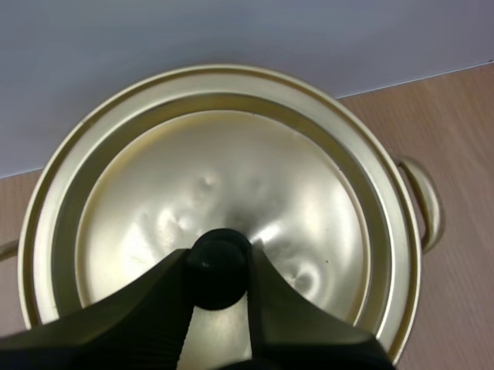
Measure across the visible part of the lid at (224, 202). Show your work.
Physical size ≈ 17.8 cm
Edges: (37, 186), (414, 220)
Apparent size = √((414 - 37)² + (220 - 186)²) = 379 px
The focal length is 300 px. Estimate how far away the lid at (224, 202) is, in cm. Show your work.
Distance = focal length × physical size / apparent size = 300 × 17.8 / 379 = 14.1 cm
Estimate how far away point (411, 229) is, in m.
0.140
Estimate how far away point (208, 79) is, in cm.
14.7
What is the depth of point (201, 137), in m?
0.154
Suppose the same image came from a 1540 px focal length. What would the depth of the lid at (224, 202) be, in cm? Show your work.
Distance = focal length × physical size / apparent size = 1540 × 17.8 / 379 = 72.3 cm
